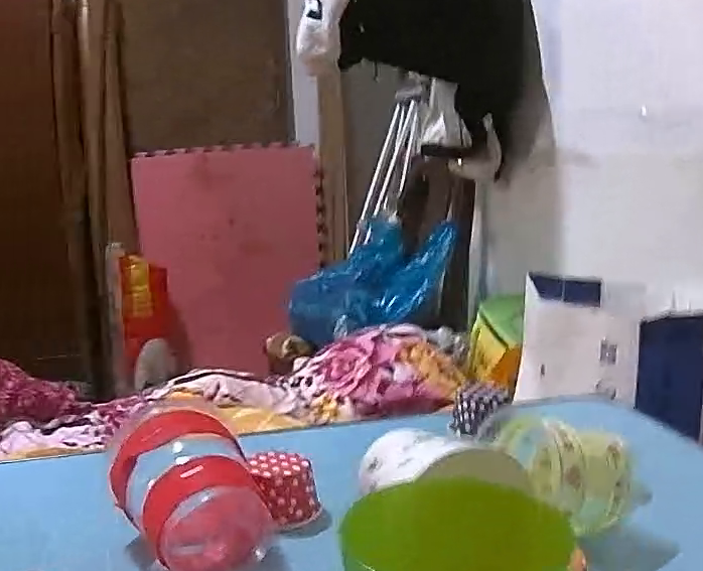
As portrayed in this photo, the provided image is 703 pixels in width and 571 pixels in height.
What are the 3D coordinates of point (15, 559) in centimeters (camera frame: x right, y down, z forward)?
(-17.6, 13.9, 34.6)

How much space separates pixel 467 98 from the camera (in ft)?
4.809

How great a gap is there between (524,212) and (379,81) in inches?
50.78

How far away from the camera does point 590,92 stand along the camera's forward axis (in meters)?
1.280

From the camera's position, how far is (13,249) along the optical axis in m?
2.302

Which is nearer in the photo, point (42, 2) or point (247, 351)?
point (42, 2)

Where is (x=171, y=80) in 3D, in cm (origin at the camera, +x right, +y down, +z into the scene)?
(-68.3, -82.2, 282.0)

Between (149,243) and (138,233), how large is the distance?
0.058m

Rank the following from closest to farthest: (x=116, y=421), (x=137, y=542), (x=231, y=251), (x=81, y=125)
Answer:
1. (x=137, y=542)
2. (x=116, y=421)
3. (x=81, y=125)
4. (x=231, y=251)

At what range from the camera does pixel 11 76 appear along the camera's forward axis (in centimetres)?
223.1

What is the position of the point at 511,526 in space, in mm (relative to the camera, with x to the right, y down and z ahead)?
(55, 80, 241)

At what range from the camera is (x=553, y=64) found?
4.603 feet

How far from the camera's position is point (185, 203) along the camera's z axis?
2808 mm

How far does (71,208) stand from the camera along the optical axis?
243.2 centimetres

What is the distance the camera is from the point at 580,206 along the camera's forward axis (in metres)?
1.351

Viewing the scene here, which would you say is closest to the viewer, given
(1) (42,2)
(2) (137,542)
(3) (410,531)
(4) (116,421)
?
(3) (410,531)

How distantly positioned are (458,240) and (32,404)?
3.316ft

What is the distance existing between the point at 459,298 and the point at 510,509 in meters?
1.484

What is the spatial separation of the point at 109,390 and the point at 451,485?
2.475 m

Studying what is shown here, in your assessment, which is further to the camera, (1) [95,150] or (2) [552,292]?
(1) [95,150]

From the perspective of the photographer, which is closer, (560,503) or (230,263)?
(560,503)

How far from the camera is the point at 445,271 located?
5.558ft

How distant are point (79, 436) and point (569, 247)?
3.173 feet
